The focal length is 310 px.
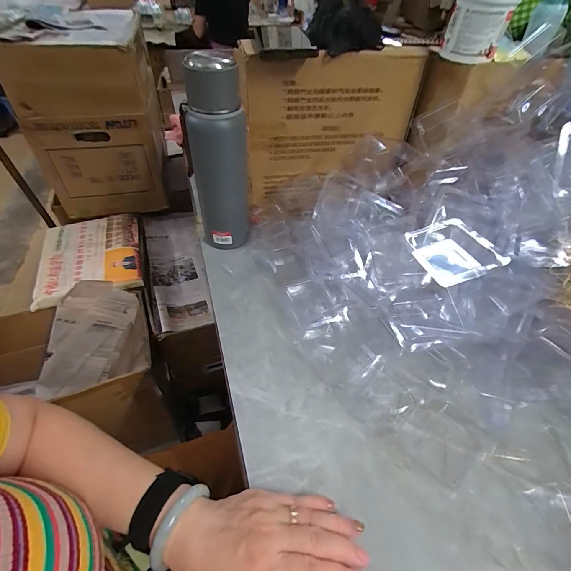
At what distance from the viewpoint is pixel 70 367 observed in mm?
980

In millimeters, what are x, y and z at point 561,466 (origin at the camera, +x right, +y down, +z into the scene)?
(299, 197, 338)

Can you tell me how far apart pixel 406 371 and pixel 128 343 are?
91.8cm

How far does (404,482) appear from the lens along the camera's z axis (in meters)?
0.323

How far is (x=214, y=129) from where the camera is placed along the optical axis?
0.421 m

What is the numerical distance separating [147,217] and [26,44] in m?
0.550

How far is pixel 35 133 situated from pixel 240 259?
2.742 feet

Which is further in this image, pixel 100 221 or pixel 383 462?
pixel 100 221

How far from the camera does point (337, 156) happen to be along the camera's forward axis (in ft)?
1.874

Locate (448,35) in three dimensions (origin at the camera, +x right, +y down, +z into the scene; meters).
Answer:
(0.231, -0.354, 0.442)

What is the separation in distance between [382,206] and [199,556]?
45.6 cm

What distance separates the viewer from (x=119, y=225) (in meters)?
1.050

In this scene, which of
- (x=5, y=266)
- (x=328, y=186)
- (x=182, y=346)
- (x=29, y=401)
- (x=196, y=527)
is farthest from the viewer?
(x=5, y=266)

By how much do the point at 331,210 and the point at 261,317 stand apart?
0.202 m

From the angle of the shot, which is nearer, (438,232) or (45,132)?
(438,232)

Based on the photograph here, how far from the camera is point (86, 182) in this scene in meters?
1.033

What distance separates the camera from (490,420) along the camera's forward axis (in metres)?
0.373

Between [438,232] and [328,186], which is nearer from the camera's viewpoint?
[438,232]

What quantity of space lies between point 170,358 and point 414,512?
766 mm

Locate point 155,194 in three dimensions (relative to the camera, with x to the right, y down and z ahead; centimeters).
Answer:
(-46.3, -32.4, 111.5)

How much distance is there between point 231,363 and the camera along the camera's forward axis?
407 millimetres

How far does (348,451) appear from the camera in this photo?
337mm

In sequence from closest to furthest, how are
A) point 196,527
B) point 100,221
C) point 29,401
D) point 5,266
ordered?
point 196,527 → point 29,401 → point 100,221 → point 5,266
